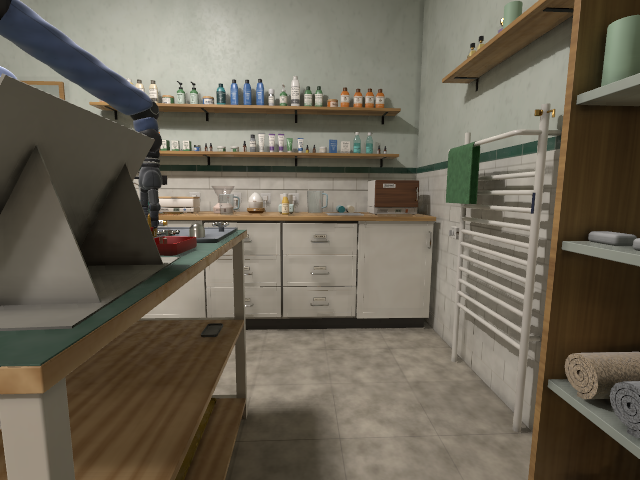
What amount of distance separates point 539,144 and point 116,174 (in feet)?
4.501

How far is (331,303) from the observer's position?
2.410 m

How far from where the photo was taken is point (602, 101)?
77.0cm

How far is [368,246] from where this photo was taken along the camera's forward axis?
7.772 feet

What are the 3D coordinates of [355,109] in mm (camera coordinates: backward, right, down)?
(-2616, 269, -988)

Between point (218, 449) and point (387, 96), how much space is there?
2.616m

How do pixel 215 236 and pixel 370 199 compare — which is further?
pixel 370 199

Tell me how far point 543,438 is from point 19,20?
1.632 m

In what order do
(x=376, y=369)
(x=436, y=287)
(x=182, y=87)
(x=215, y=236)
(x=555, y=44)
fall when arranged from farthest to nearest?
1. (x=182, y=87)
2. (x=436, y=287)
3. (x=376, y=369)
4. (x=555, y=44)
5. (x=215, y=236)

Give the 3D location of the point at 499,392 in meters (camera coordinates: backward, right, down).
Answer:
(-1.667, 0.866, 0.736)

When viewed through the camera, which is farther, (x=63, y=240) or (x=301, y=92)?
(x=301, y=92)

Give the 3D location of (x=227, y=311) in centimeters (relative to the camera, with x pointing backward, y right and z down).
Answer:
(-238.0, -63.7, 49.2)

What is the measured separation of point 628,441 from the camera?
2.205 feet

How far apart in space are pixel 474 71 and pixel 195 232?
1.604 m

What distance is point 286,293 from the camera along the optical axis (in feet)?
7.806

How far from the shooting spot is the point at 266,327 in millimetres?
2476

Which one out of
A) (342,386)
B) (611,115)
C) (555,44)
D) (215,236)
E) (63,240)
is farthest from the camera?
(342,386)

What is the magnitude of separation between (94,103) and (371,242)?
88.23 inches

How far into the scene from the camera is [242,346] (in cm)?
144.7

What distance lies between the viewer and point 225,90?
2.711 meters

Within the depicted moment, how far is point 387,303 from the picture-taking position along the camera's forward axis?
2.430 metres

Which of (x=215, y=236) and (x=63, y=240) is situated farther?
(x=215, y=236)

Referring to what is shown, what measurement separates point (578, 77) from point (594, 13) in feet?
0.456
